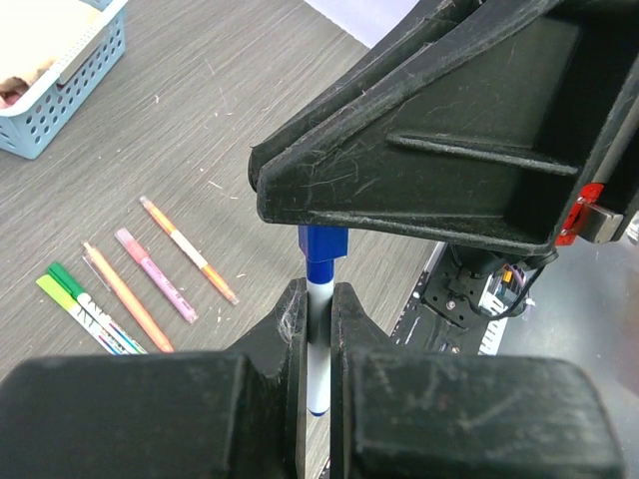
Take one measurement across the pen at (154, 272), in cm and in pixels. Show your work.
Physical size: about 12.0 cm
Endpoints: (118, 230), (195, 320)
Size in pixels = sqrt((195 - 118)^2 + (320 - 230)^2) = 118 px
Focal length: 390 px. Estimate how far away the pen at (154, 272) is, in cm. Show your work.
Depth = focal length * physical size / size in pixels = 390 * 12.0 / 118 = 39.7 cm
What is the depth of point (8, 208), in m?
0.375
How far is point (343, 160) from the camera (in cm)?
9.1
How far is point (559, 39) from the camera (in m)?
0.089
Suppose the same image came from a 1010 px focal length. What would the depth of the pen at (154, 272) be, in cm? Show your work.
Depth = focal length * physical size / size in pixels = 1010 * 12.0 / 118 = 102.7 cm
